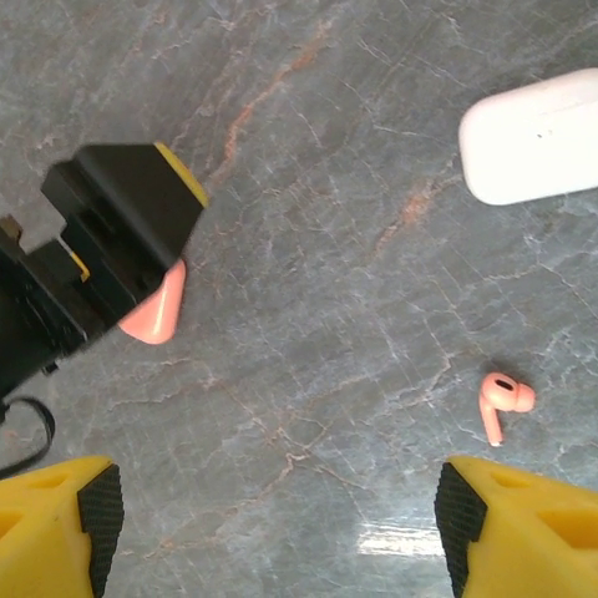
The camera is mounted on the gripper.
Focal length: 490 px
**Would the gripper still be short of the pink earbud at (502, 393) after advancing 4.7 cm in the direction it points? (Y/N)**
Y

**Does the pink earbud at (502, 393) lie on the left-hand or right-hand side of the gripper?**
right

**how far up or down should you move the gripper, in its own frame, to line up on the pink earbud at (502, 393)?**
down: 5.5 cm

